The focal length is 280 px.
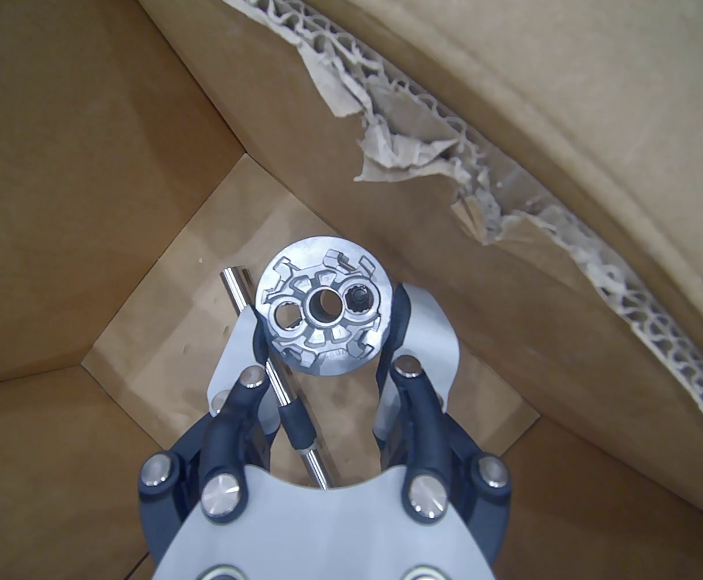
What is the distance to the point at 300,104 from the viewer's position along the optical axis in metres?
0.08

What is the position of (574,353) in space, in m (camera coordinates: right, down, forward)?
(0.065, 0.019, 0.081)

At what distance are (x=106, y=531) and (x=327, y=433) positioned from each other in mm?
138

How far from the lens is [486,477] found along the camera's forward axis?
0.06 meters

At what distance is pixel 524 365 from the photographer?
0.424 ft

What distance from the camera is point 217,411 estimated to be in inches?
3.09

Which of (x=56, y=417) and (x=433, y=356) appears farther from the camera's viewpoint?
(x=56, y=417)

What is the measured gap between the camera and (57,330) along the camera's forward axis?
0.17 metres

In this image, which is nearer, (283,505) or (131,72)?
(283,505)

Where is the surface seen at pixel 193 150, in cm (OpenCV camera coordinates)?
(-9.7, -8.4, 16.3)

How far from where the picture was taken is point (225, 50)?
8.0 cm

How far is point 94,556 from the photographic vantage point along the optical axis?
123mm

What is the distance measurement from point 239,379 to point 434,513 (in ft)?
0.20

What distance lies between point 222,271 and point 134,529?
16.8 cm

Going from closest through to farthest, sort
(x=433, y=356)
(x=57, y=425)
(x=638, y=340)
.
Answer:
(x=638, y=340) → (x=433, y=356) → (x=57, y=425)

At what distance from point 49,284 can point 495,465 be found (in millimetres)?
221

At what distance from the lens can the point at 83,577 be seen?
111mm

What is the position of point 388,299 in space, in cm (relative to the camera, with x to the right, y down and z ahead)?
(1.4, 0.5, 10.7)

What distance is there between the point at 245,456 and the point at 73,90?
0.14 metres

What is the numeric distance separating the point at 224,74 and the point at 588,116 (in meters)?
0.12

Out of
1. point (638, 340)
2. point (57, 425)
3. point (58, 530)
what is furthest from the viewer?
point (57, 425)

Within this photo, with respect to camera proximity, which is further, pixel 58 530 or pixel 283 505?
pixel 58 530

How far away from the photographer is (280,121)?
0.10 metres
